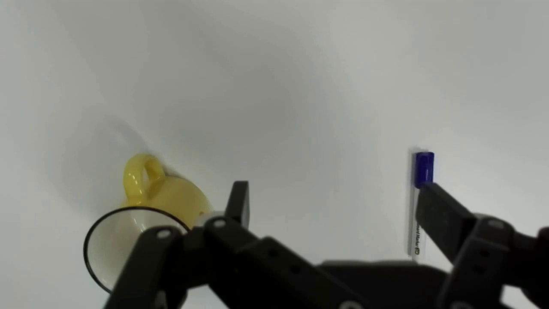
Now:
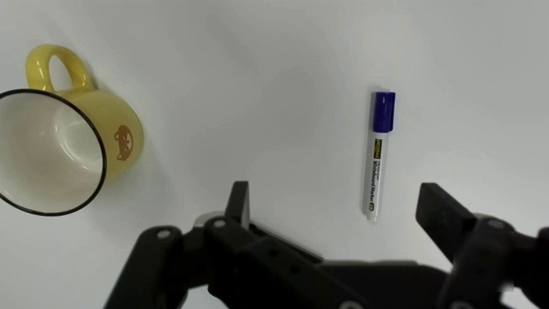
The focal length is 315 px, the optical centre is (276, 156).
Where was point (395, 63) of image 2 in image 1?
[432, 128]
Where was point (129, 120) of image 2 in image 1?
[200, 202]
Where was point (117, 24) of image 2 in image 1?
[182, 118]
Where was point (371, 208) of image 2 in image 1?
[417, 252]
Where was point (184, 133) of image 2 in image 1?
hidden
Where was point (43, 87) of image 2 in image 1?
[140, 198]
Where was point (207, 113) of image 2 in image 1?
[265, 185]
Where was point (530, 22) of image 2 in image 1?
out of view
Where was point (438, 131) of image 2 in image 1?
[473, 181]
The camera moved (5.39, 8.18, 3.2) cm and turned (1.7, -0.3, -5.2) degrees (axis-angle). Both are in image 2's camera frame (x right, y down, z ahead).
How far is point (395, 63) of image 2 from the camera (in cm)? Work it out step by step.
In image 1: (432, 128)
Lens distortion: small
Without the rotation = (432, 128) rotated by (-1.7, 0.3, 5.2) degrees = (435, 152)
Parallax in y = 152 − 63 = 89 px
Pixels from centre = 152 − 156 = -4 px
Depth = (focal length × move down − pixels from centre × move ahead) / parallax = (315 × 8.18 − (-4) × 3.2) / 89 = (2576.7 − (-12.8)) / 89 = 2589.5 / 89 = 29.1 cm
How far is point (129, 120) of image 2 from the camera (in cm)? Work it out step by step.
In image 1: (200, 202)
Lens distortion: small
Without the rotation = (200, 202) rotated by (-1.7, 0.3, 5.2) degrees = (197, 204)
Parallax in y = 204 − 120 = 84 px
Pixels from centre = 204 − 156 = 48 px
Depth = (focal length × move down − pixels from centre × move ahead) / parallax = (315 × 8.18 − 48 × 3.2) / 84 = (2576.7 − 153.6) / 84 = 2423.1 / 84 = 28.8 cm
